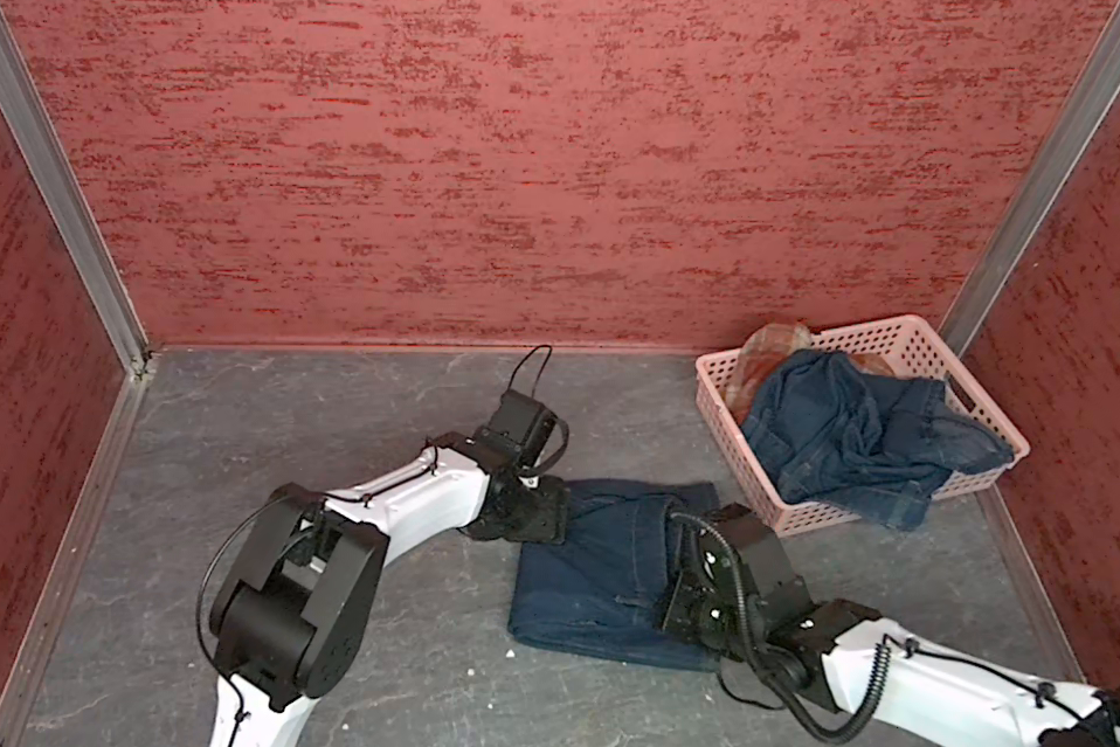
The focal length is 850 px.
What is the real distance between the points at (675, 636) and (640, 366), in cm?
51.4
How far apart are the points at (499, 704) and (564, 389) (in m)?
0.469
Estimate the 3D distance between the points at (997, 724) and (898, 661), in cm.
8.4
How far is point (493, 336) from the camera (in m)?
1.256
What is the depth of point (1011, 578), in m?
1.034
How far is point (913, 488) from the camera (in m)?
0.940
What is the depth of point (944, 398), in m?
1.127
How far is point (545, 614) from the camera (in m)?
0.939
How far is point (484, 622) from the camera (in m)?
0.968
